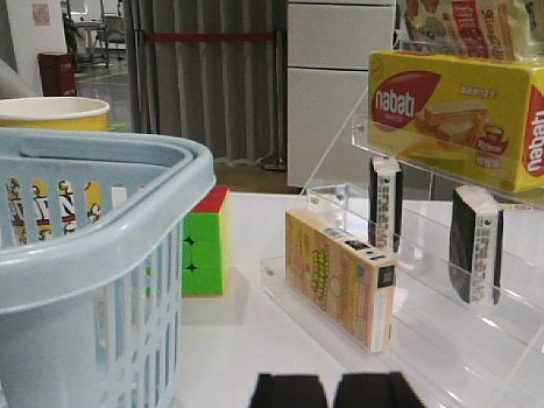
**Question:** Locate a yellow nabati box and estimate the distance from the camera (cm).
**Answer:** column 463, row 106, 45.9 cm

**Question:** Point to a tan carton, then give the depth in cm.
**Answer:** column 340, row 275, 49.4 cm

